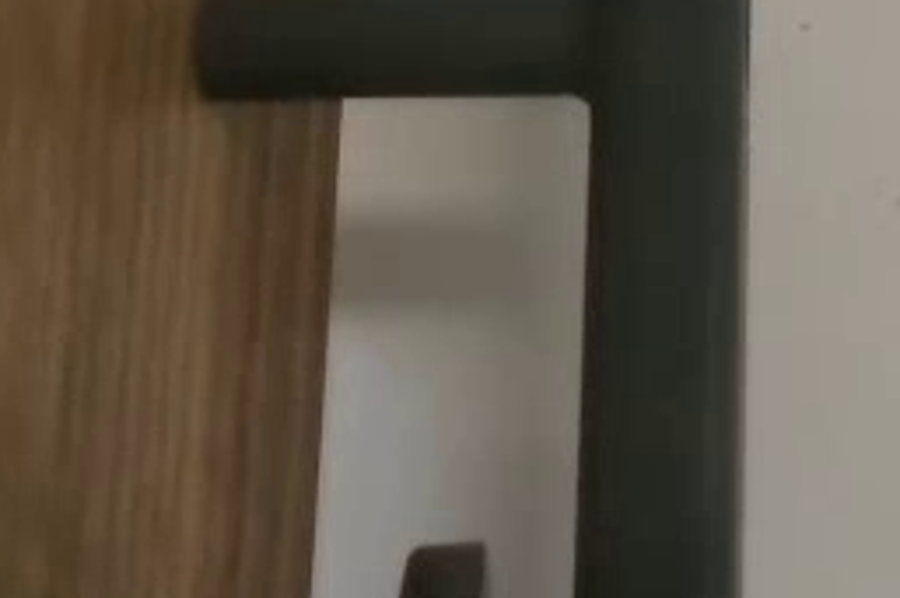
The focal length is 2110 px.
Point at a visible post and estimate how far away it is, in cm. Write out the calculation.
Position in the image: (393, 36)
Opposite edges: (193, 33), (586, 27)
Span in the image = sqrt((586 - 193)^2 + (33 - 27)^2) = 393 px
Actual span ≈ 4.0 cm
Depth = focal length * actual span / span in the image = 2110 * 4.0 / 393 = 21.5 cm
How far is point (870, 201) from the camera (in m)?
0.260
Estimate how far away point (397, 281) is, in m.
0.265
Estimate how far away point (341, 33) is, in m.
0.210
